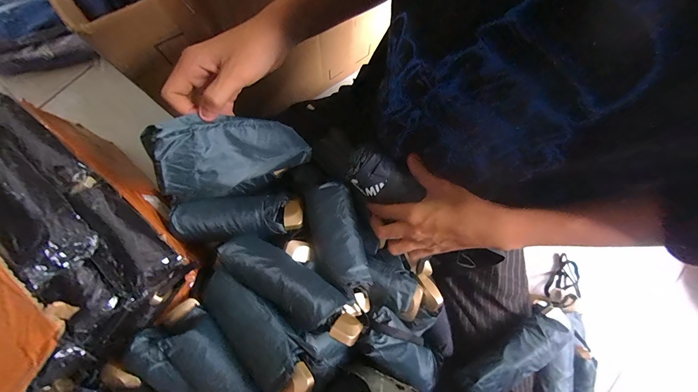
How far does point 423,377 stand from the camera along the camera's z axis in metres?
0.416

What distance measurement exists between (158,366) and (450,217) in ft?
1.173

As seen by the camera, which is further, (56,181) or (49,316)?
(56,181)

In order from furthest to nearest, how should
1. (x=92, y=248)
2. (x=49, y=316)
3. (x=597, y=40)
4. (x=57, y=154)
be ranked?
(x=57, y=154)
(x=92, y=248)
(x=597, y=40)
(x=49, y=316)

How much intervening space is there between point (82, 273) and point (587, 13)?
63.2 cm

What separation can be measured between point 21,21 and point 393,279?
81.1cm

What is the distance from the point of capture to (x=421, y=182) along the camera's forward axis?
36.2 cm

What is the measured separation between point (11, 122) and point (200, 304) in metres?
0.336

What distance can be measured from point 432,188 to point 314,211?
0.158m

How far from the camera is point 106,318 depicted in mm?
371

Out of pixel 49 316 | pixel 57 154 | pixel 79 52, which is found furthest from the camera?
pixel 79 52

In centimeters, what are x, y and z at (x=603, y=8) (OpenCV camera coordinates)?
(25.0, -18.4, 29.9)

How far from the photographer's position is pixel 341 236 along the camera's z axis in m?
0.389

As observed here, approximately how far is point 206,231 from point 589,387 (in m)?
0.631

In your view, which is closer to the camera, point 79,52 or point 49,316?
point 49,316

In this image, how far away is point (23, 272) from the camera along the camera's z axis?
332 millimetres

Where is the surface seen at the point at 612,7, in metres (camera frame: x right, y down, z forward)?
(0.255, -0.183, 0.295)

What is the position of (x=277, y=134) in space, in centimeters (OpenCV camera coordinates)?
(-8.0, -6.9, 33.9)

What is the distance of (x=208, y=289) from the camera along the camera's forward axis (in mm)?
384

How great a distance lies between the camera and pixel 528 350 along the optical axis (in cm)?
41.4

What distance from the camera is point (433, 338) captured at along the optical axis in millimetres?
452

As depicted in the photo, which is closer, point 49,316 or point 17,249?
point 49,316

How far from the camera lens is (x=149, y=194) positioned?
464 millimetres
